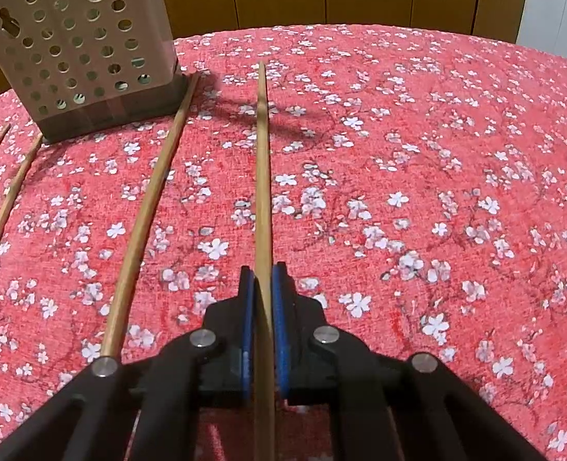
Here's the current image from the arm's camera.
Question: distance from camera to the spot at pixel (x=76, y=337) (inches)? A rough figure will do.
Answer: Roughly 5 inches.

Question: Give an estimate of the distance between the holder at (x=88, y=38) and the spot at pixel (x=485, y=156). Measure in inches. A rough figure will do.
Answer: Roughly 10 inches.

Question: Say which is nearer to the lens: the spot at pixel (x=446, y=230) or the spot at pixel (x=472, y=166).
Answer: Going with the spot at pixel (x=446, y=230).

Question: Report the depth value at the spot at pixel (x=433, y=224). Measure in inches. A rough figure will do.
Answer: It's about 6 inches away.

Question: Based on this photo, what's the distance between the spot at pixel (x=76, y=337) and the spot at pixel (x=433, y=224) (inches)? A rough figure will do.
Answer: Somewhere around 7 inches.

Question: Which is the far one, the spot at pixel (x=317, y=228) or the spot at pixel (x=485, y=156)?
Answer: I'd go with the spot at pixel (x=485, y=156).

